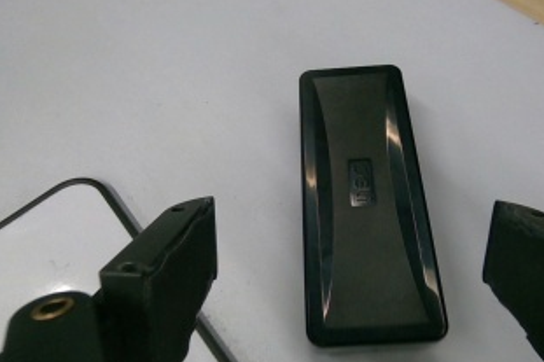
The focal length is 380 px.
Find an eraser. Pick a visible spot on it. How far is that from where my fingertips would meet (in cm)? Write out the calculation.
Where the fingertips would meet: at (342, 214), depth: about 11.2 cm
Eraser: at (369, 210), depth: about 14.8 cm
Ahead = object depth - fingertip depth = 14.8 - 11.2 = 3.6 cm
Right of the fingertips: about 1.4 cm
Down from the fingertips: about 0.1 cm
Total distance = sqrt(ahead^2 + right^2 + down^2) = sqrt(3.6^2 + 1.4^2 + 0.1^2) = 3.9 cm
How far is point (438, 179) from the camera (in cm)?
18.2
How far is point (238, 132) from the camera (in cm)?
20.1
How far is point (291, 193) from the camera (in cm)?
18.3
